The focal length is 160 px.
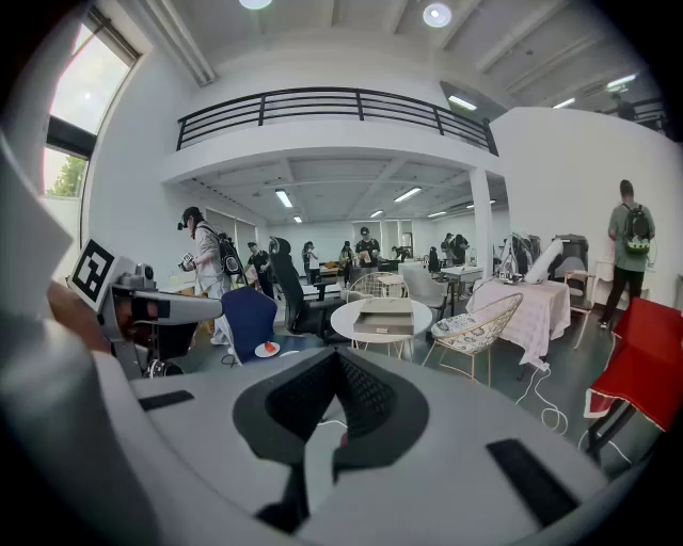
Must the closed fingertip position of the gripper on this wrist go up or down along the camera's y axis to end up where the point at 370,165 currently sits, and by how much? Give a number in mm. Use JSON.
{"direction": "up", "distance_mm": 2152}

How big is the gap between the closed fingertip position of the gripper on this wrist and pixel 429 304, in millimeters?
1555

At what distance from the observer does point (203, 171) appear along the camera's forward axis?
1.715 metres

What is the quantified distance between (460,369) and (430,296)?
26.84 inches

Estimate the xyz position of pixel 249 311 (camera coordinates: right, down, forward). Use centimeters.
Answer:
(-58.7, 27.0, 94.0)

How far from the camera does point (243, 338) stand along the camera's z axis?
83.0 cm

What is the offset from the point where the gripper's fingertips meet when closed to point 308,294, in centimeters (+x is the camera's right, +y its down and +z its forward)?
(-39.2, 26.1, 189.3)

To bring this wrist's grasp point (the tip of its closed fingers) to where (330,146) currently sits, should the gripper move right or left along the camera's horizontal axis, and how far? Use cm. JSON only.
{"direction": "left", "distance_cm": 12.8}

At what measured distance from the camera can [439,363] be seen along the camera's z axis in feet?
3.817

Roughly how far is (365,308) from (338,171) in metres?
3.236

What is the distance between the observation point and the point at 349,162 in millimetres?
2736

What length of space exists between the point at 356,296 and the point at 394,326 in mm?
2084

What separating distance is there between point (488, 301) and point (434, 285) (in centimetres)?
46.4

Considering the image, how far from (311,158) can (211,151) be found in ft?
5.205

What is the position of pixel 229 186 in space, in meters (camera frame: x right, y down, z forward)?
(-2.465, -1.877, 2.946)

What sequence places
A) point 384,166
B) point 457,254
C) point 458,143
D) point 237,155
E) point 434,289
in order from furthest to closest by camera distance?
point 457,254
point 384,166
point 458,143
point 237,155
point 434,289

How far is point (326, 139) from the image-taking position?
178.4cm

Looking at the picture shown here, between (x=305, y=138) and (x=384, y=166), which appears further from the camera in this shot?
(x=384, y=166)

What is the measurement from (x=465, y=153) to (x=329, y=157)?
2.461 meters

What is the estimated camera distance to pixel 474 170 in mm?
2218

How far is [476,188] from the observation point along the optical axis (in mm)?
2295

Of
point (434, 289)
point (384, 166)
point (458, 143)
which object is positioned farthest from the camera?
point (384, 166)

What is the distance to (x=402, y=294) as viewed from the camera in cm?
240.1

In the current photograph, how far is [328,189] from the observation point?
3982mm

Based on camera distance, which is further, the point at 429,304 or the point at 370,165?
the point at 370,165

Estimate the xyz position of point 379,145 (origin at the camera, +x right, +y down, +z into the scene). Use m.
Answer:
(0.539, -1.732, 1.882)

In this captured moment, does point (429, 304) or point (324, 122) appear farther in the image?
point (324, 122)
